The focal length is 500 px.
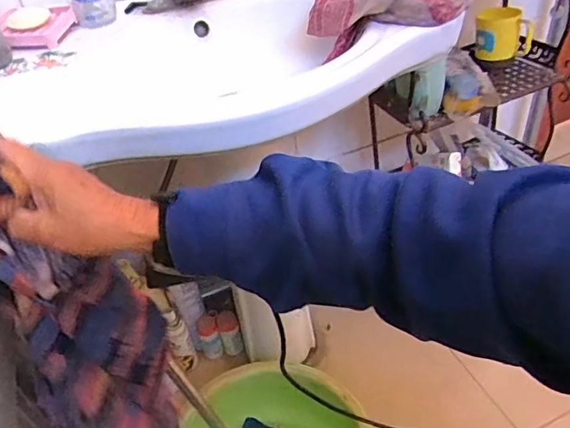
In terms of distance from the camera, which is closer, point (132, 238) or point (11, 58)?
point (132, 238)

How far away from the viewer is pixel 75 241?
374 millimetres

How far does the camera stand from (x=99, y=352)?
47.3 cm

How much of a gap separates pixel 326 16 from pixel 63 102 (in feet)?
1.18

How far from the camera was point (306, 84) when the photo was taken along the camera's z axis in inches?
22.77

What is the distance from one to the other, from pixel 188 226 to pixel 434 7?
0.41 meters

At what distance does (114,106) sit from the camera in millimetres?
688

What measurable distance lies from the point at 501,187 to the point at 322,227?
0.419 feet

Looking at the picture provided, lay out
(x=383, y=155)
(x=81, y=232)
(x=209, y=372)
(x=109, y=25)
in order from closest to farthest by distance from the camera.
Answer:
(x=81, y=232) → (x=109, y=25) → (x=209, y=372) → (x=383, y=155)

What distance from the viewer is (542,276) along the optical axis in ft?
0.89

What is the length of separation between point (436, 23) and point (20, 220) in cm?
49.7

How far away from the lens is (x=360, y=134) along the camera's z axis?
3.765ft

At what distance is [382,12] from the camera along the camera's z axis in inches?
23.75

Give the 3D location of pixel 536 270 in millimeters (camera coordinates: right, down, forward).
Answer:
(136, 31, 271)

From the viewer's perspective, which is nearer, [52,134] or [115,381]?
[115,381]

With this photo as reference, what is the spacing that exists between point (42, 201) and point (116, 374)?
0.21 metres

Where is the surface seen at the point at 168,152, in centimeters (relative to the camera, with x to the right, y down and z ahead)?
(-12.0, -6.3, 51.4)

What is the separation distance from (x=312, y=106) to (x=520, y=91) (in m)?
0.61

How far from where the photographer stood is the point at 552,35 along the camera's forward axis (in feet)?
3.30

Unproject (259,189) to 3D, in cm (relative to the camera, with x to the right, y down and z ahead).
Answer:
(-2.0, -1.9, 38.6)

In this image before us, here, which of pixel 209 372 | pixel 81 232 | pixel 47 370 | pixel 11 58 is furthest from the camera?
pixel 209 372

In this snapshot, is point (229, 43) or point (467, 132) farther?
point (467, 132)

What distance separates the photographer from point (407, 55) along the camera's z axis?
61.0 centimetres
